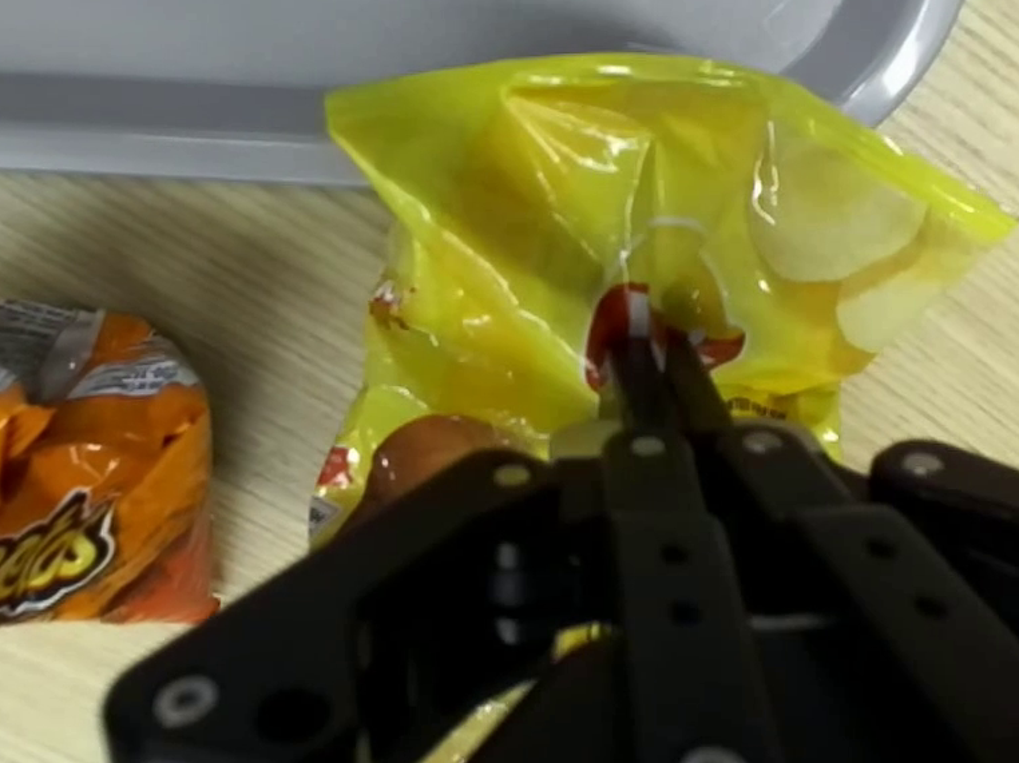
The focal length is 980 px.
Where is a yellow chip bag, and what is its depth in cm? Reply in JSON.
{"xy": [627, 193], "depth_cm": 16.5}
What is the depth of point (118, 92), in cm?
22.8
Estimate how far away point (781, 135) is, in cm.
15.9
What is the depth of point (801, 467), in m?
0.120
